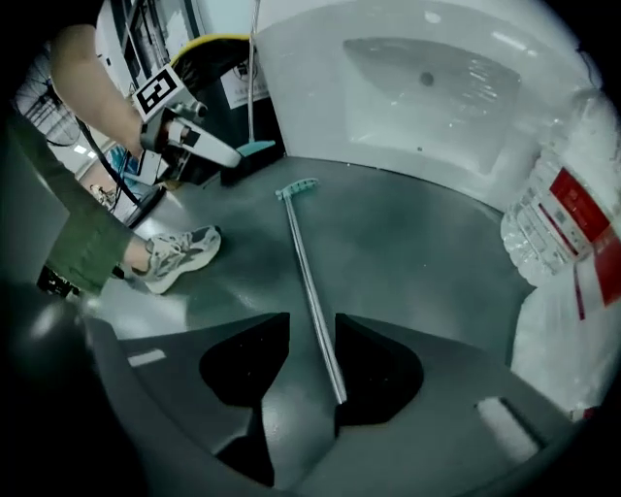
What depth does the camera see point column 355, row 263 at?
0.257 m
Say the depth of the handle near column 310, row 281.
0.245 m
How far does point column 227, row 261 lie from the point of view of this shot?
0.300 m
Distance of point column 308, row 324 from the lens?
0.206 m
What's the distance from my viewpoint to point column 419, row 302?
0.195 m
depth of point column 310, row 333
0.198 m
